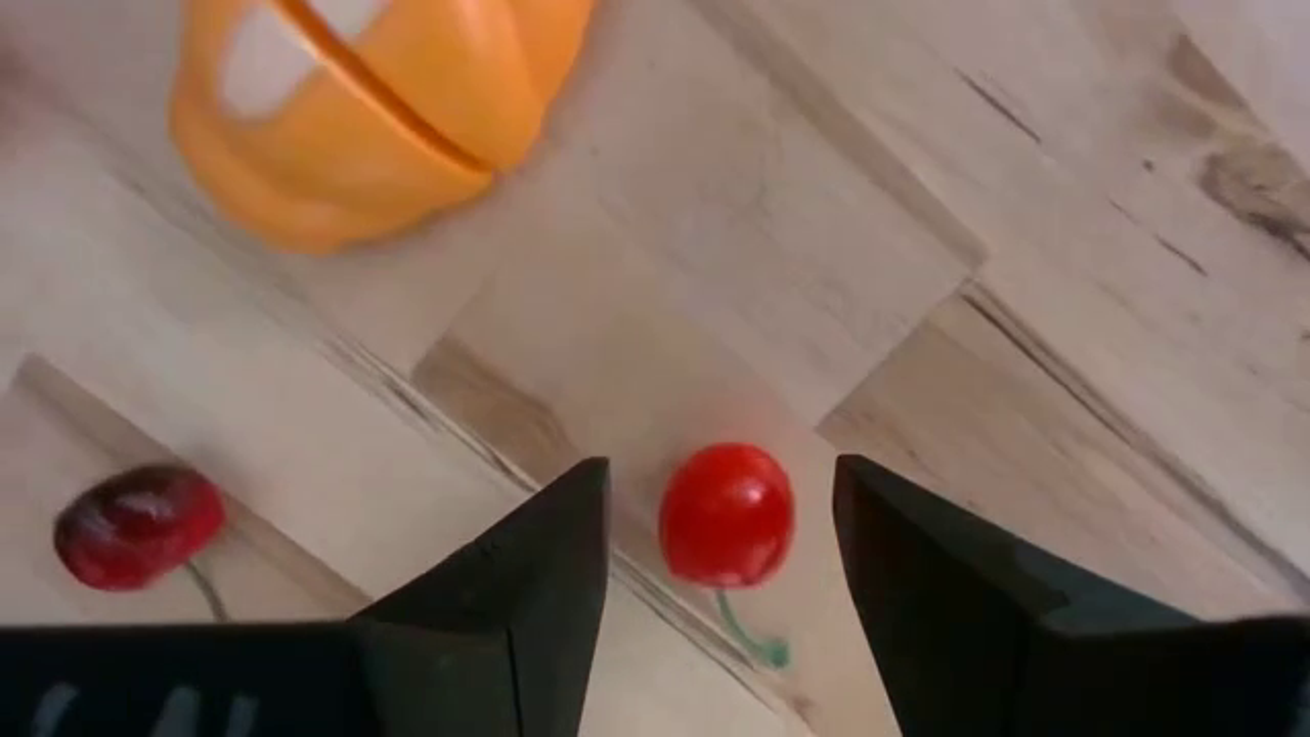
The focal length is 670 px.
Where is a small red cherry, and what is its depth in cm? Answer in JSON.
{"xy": [729, 510], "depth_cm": 10.9}
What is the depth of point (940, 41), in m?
0.106
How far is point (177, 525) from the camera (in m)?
0.116
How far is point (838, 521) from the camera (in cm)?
10.3
